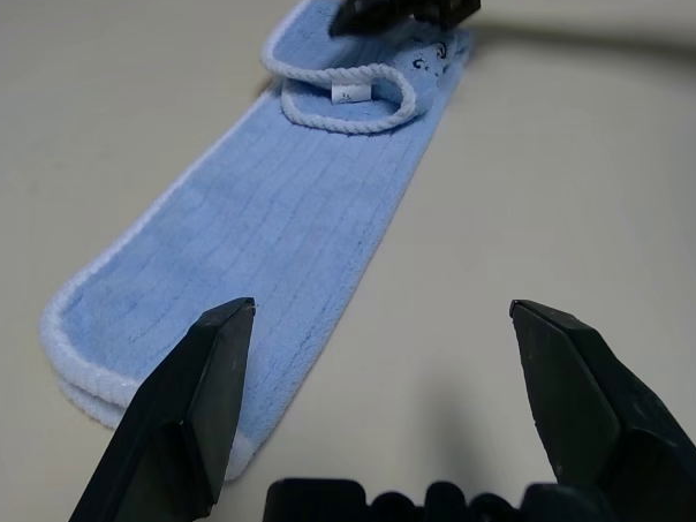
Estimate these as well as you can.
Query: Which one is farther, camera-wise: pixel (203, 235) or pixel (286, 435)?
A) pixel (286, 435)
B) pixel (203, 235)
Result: B
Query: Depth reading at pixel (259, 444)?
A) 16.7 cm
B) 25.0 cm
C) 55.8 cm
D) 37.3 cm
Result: A
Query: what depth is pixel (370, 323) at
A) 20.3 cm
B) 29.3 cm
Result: A
